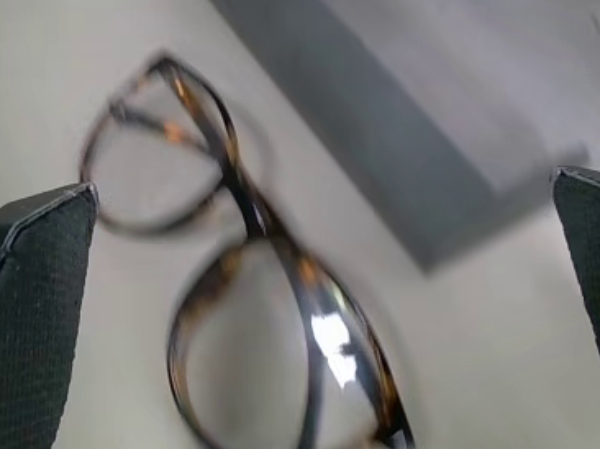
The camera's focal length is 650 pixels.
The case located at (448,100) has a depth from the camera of 22.7 cm.
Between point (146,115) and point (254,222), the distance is 5.3 cm.
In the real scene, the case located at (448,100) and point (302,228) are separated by 7.9 cm, point to point.
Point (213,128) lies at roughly 20.4 cm from the camera.
